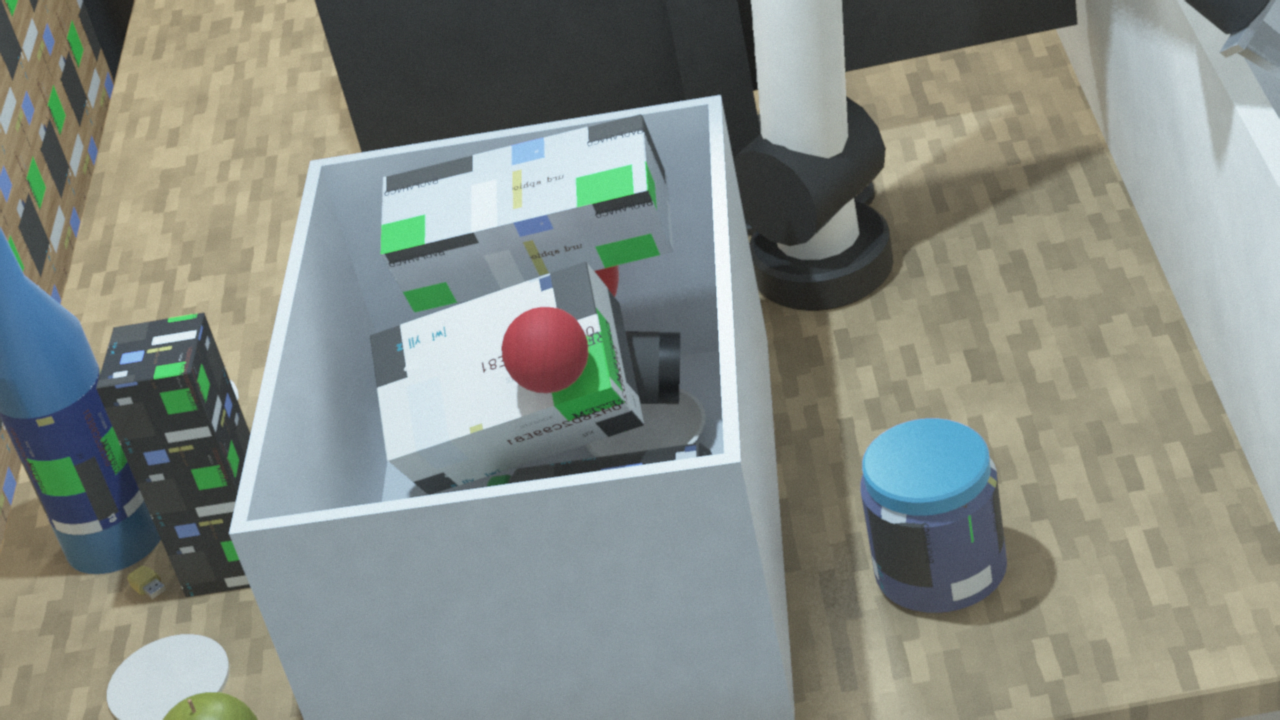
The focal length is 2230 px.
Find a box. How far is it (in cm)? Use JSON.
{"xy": [474, 396], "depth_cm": 148.7}
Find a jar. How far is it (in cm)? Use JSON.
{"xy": [933, 515], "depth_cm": 139.1}
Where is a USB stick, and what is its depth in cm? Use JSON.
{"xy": [146, 582], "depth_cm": 160.2}
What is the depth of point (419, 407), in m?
1.50
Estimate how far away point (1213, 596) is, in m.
1.41
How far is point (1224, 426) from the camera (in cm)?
153.4
